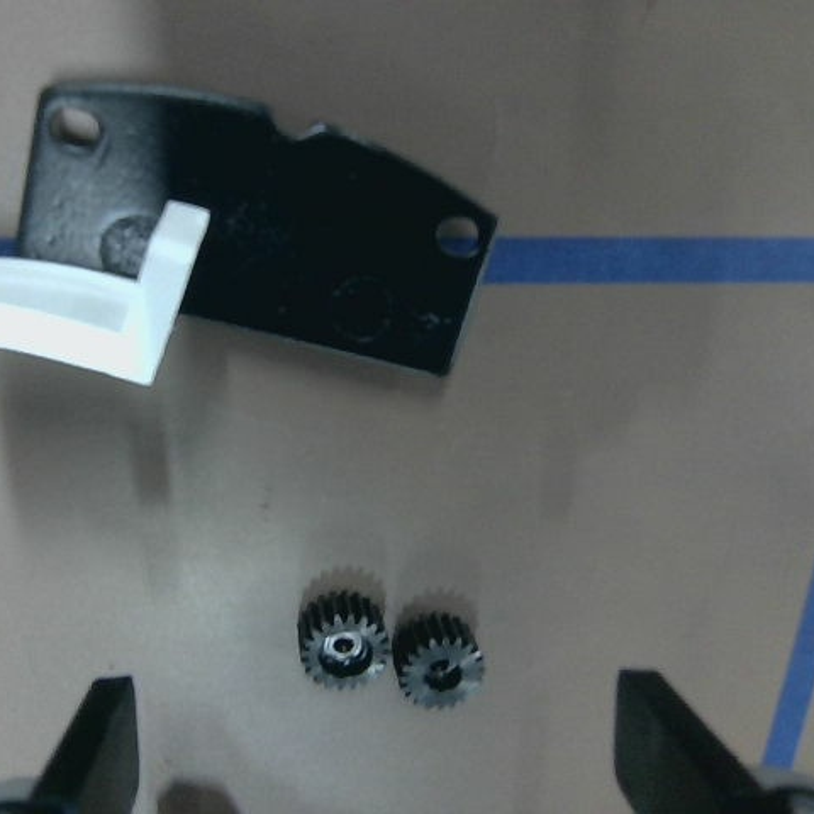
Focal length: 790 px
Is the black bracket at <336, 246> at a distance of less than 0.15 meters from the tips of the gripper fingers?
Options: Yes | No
Yes
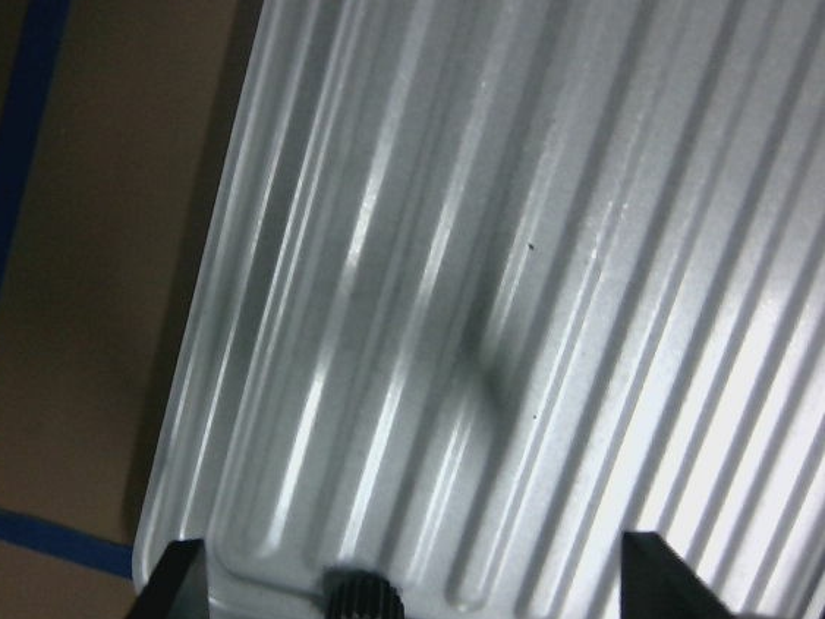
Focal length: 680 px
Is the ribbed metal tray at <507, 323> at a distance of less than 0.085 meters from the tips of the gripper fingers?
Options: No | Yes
Yes
